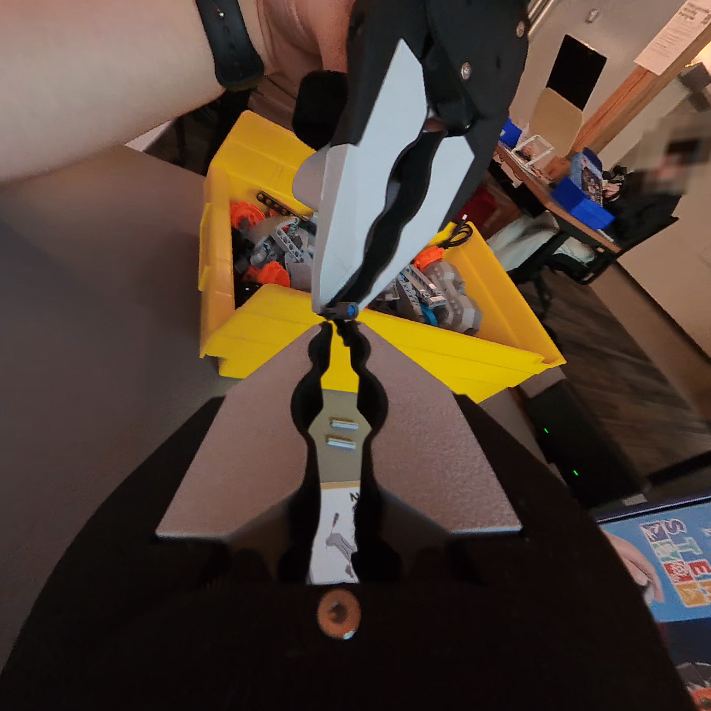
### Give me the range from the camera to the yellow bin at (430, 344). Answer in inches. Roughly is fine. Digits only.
10

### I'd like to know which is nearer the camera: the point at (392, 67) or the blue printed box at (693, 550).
point at (392, 67)

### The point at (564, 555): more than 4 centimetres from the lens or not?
yes

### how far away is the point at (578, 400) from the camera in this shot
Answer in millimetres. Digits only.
408

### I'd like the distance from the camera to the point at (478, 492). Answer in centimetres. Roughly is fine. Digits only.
7

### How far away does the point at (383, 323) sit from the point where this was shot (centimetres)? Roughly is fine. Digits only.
23

